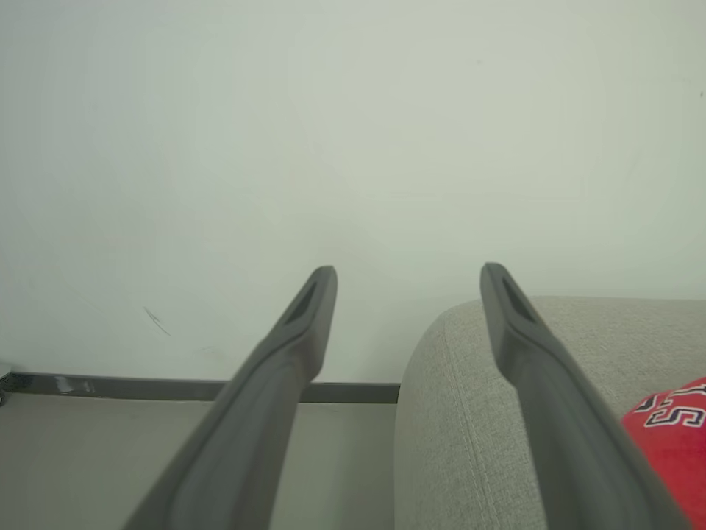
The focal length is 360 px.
- does the surface at (371, 509) exceed 30 cm in distance from the camera
- yes
- Checking: how far is the seat at (477, 411) from the surface at (224, 208)? Measure in cm. Round it.
- About 51 cm, straight-line.
- The surface at (224, 208) — depth? Measure in cm. Round it.
- Depth: 63 cm.
